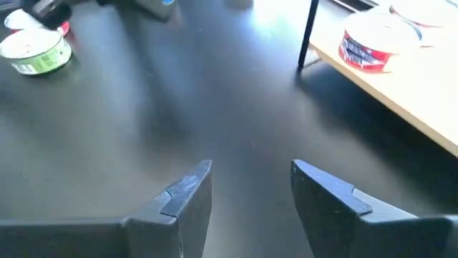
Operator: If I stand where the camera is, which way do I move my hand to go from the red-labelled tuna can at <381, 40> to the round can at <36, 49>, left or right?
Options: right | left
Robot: left
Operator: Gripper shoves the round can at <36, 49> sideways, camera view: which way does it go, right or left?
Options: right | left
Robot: left
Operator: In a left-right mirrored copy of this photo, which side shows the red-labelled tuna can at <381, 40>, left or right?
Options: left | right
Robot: left
